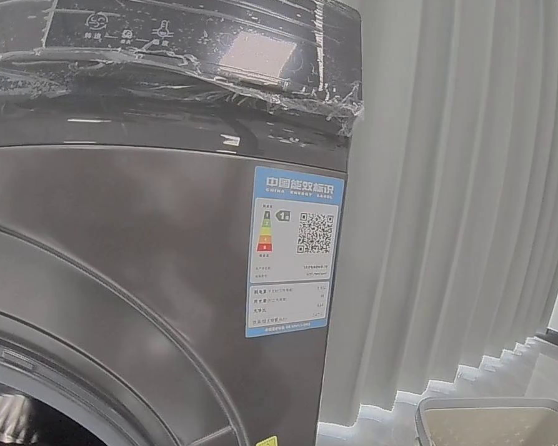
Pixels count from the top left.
Comparing how far point (252, 87) and point (548, 233) are from the camera, the nearer is point (252, 87).
In this image, the depth of point (410, 386) is roughly 1.046 meters.
Point (239, 187) is at a depth of 0.194 meters.
The distance separating point (548, 233) and point (239, 187) is roughly 1.933 meters.
Point (422, 368) lies at roughly 1.035 meters from the camera.
Measured from the camera, the farther of point (426, 371) and point (487, 329) is point (487, 329).
